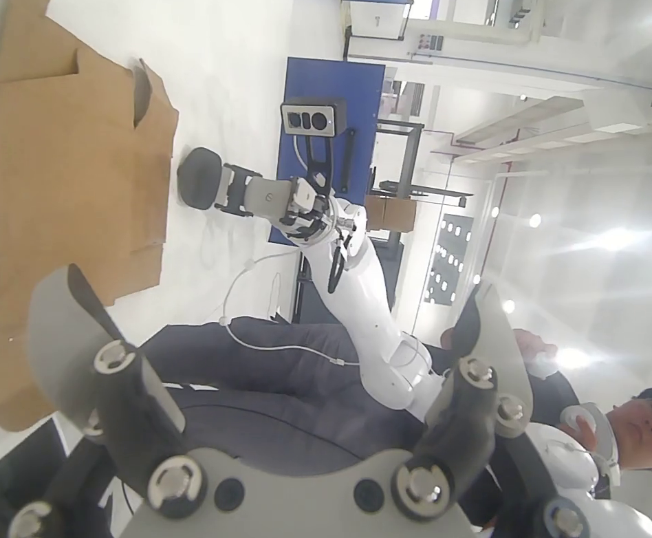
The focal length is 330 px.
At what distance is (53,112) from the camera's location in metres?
0.16

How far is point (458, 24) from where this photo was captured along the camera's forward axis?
195.68 inches

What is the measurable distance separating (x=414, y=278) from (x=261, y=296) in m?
4.06

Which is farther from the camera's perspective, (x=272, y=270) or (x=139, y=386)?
(x=272, y=270)

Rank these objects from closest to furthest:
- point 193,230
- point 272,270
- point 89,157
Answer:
point 89,157, point 193,230, point 272,270

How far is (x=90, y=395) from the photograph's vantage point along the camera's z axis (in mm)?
74

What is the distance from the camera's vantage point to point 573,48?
477.1cm

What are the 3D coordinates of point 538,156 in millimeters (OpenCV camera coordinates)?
(4290, -2271, 6777)

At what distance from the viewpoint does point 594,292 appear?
5.54 meters

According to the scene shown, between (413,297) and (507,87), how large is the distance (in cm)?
385.6

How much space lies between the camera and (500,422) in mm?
79

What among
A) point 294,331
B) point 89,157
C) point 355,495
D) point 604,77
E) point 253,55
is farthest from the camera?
point 604,77

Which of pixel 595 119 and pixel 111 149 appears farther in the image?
pixel 595 119

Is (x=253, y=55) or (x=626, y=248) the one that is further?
(x=626, y=248)

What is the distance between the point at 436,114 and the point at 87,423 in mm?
7927

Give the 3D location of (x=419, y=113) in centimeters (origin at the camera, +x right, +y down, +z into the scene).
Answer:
(193.4, -323.1, 689.7)

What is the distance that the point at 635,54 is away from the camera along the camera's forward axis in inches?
177.38

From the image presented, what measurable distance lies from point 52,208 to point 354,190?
0.63m

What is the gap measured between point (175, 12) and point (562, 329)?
7251 millimetres

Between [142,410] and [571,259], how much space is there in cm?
735.6

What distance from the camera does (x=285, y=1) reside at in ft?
1.79

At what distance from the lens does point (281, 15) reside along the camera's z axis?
536 mm

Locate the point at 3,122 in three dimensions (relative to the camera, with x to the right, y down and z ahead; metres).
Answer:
(-0.149, -0.068, 0.134)
